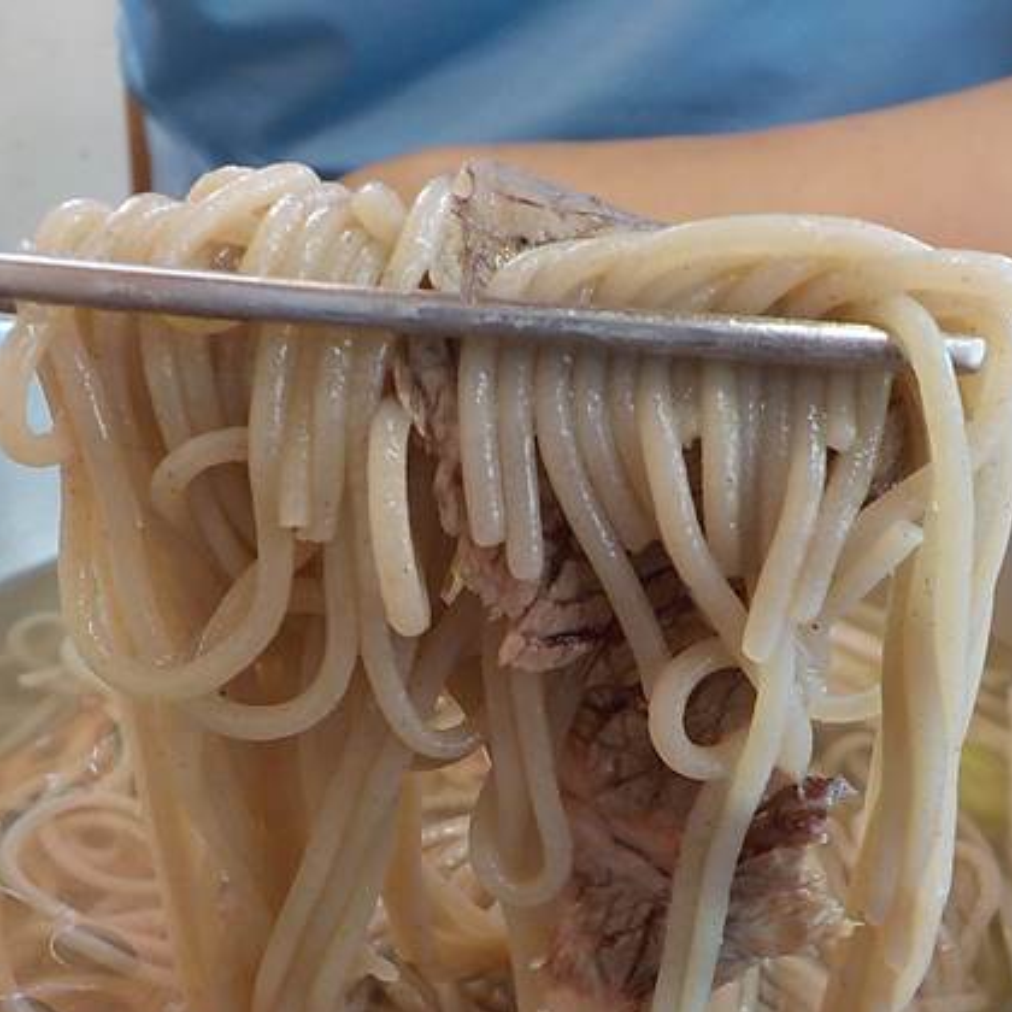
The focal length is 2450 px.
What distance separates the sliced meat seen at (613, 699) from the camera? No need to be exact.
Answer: 26 centimeters
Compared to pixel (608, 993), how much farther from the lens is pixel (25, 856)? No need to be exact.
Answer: 7 centimeters
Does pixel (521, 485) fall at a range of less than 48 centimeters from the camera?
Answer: Yes
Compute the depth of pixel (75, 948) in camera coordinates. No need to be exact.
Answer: 32 centimeters
